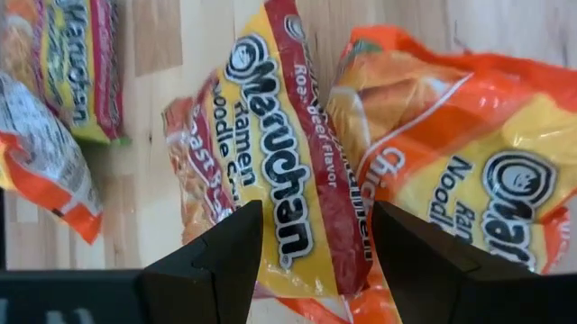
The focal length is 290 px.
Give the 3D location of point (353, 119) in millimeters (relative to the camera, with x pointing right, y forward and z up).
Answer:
(26, 122, 19)

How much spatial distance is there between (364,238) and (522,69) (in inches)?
3.31

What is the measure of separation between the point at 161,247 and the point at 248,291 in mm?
145

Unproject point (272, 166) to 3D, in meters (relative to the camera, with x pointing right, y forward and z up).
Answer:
(-0.007, 0.108, -0.001)

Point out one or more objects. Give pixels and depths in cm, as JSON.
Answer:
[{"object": "orange chicken packet", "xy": [460, 154], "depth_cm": 10.3}, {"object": "red-and-yellow roast beef packet", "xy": [288, 154], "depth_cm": 10.6}]

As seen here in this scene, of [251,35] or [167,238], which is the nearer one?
[251,35]

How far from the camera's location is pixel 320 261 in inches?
3.81

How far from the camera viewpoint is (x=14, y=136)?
6.71 inches

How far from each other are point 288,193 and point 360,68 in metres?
0.07

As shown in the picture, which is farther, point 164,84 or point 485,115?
point 164,84

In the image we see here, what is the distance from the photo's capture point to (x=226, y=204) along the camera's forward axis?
12.0 cm

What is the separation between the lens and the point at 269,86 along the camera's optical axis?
0.382ft

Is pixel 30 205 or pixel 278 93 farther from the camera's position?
pixel 30 205

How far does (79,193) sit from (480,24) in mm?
262

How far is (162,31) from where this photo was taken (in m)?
0.21

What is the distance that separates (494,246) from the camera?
102 mm

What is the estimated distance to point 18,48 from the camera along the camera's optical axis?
22.3cm

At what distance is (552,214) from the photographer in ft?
0.32
